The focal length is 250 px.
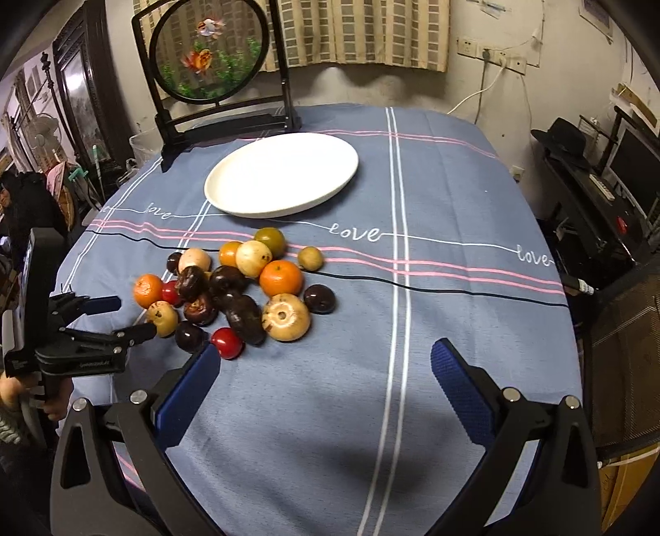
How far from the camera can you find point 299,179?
0.397 meters

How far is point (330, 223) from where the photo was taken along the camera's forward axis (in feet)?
1.102

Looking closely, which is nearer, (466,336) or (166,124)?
(466,336)

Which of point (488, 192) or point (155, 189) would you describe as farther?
point (155, 189)

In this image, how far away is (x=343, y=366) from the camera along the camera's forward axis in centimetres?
21.7

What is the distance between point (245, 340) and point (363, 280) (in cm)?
13.6

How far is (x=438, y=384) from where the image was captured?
194mm

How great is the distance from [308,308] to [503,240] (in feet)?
0.870

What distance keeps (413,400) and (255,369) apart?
14.7cm

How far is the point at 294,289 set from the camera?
0.256 metres

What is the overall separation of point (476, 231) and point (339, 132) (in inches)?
14.05

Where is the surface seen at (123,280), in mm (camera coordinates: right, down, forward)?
(-322, 18, 305)

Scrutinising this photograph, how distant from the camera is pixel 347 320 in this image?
0.808 ft

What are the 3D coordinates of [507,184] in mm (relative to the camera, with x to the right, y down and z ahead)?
(331, -156, 357)

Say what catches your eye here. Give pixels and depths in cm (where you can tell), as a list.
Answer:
- red fruit [227,342]: 22.0 cm
- black hat [563,132]
- white plate [281,173]: 41.7 cm

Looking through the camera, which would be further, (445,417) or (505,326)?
(505,326)

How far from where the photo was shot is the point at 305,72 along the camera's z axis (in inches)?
34.82

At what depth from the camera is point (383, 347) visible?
0.224 metres
